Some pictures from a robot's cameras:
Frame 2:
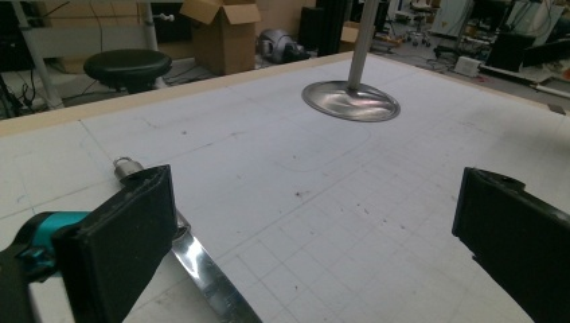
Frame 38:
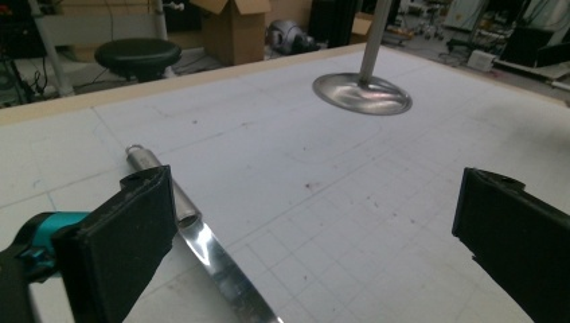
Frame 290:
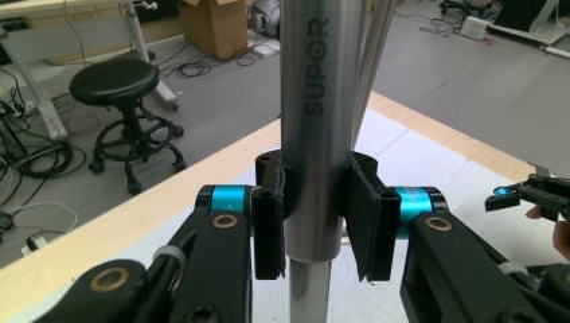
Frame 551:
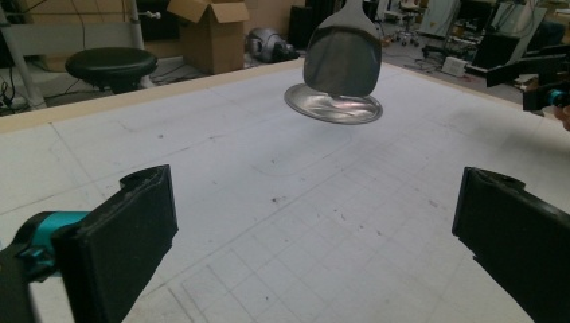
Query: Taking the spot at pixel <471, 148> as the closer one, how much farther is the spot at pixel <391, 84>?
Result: 7.0 inches
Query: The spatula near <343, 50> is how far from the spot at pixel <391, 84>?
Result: 10.9 inches
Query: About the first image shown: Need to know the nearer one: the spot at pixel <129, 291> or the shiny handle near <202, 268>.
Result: the spot at pixel <129, 291>
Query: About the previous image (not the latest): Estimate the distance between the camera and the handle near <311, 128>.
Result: 3.5 inches
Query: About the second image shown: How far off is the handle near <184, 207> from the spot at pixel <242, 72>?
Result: 12.5 inches
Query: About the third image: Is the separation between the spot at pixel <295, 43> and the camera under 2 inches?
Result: no
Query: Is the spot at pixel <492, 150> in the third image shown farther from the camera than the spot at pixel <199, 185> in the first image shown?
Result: yes
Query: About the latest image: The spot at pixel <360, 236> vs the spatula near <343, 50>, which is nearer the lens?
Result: the spot at pixel <360, 236>
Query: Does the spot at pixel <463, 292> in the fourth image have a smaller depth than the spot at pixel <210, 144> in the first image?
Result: yes
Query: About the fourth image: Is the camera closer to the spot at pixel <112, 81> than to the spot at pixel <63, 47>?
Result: yes
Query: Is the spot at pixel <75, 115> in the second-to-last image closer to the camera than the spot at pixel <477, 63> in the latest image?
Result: yes
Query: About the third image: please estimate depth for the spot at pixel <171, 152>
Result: 56.4 inches
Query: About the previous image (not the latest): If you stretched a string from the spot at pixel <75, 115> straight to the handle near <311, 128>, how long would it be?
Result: 75.7 inches
